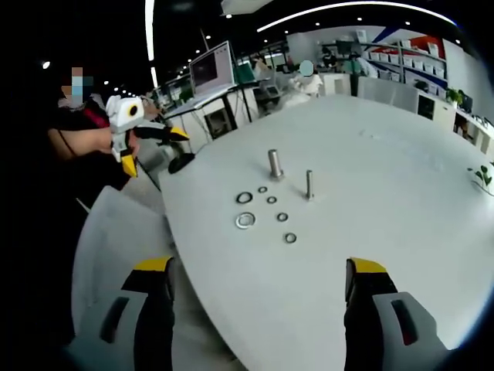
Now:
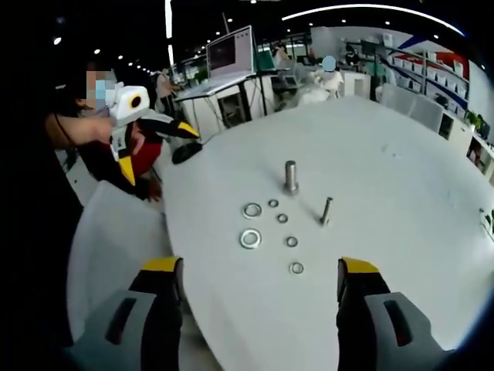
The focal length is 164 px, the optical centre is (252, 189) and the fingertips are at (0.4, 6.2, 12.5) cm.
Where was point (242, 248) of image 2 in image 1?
[237, 229]
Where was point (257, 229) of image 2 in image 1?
[250, 212]
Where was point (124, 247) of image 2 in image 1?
[129, 245]
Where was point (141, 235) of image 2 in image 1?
[145, 234]
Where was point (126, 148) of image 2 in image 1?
[127, 149]
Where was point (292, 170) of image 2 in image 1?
[275, 157]
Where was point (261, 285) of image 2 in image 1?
[258, 258]
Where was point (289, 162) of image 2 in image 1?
[271, 151]
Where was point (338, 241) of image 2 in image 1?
[325, 211]
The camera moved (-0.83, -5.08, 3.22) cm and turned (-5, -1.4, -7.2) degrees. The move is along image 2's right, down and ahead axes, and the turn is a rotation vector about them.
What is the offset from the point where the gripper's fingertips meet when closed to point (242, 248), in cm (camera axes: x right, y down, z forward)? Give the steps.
Same point in image 1: (237, 229)
Lens distortion: small
With the camera's turn undone = (237, 229) rotated by (5, 1.4, 7.2) degrees = (237, 212)
Parallax in y = 212 − 248 = -36 px
Pixels from centre = 212 − 189 = 23 px
Depth = (focal length × move down − pixels from centre × move ahead) / parallax = (164 × (-5.08) − 23 × 3.22) / (-36) = (-833.12 − 74.06) / (-36) = -907.18 / (-36) = 25.2 cm
Right of the camera ≈ -1.7 cm
Down from the camera ≈ 9.4 cm
From the fingertips = (right, down, depth) − fingertips = (-1.7, 9.4, 25.2) − (0.4, 6.2, 12.5) = (-2.1, 3.2, 12.7) cm
If I closed now, would that point be between the fingertips? no
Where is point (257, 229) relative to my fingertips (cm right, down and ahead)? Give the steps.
Same point in image 1: (250, 212)
Lens distortion: small
With the camera's turn undone = (250, 212) rotated by (5, 1.4, 7.2) degrees = (252, 197)
Parallax in y = 197 − 229 = -32 px
Pixels from centre = 197 − 189 = 8 px
Depth = (focal length × move down − pixels from centre × move ahead) / parallax = (164 × (-5.08) − 8 × 3.22) / (-32) = (-833.12 − 25.76) / (-32) = -858.88 / (-32) = 26.8 cm
Right of the camera = (x − centre x) × depth / focal length = (257 − 252) × 26.8 / 164 = 0.8 cm
Down from the camera = (y − centre y) × depth / focal length = (229 − 189) × 26.8 / 164 = 6.5 cm
From the fingertips = (right, down, depth) − fingertips = (0.8, 6.5, 26.8) − (0.4, 6.2, 12.5) = (0.4, 0.3, 14.3) cm
If I closed now, would that point be between the fingertips? no
